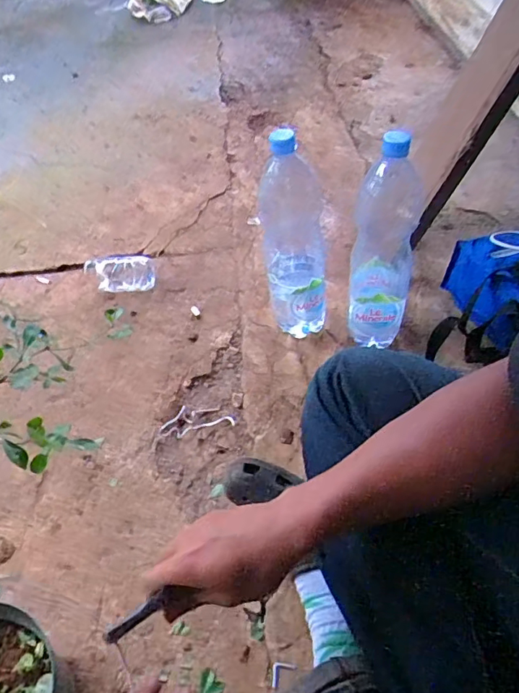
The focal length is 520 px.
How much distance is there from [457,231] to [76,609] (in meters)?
0.915

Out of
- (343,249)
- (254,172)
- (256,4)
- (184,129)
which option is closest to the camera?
(343,249)

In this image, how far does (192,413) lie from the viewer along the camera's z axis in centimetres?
80.8

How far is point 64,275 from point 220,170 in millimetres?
462

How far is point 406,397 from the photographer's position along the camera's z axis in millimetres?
505

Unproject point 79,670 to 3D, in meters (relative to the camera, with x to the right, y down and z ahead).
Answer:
(-0.202, 0.364, 0.579)

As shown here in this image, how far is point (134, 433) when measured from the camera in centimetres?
78.4

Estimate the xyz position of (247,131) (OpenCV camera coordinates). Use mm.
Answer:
(-32, -580, 1390)

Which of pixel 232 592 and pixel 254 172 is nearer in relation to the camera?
pixel 232 592

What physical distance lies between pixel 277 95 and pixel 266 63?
0.220 metres

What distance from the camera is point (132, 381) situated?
33.36 inches

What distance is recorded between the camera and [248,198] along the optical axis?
1.180m

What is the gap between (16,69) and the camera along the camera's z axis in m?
1.760

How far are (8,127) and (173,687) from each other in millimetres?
1546

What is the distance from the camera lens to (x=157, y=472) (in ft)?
2.449

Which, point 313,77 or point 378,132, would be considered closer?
point 378,132

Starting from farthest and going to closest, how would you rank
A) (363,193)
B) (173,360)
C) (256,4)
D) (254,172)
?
(256,4)
(254,172)
(173,360)
(363,193)

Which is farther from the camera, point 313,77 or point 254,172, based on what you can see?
point 313,77

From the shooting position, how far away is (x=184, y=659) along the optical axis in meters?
0.586

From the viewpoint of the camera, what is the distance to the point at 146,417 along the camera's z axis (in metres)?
0.801

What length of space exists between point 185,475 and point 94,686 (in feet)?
0.882

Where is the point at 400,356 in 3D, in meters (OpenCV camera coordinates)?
(0.147, 0.010, 0.540)

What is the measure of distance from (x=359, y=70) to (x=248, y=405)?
1223mm
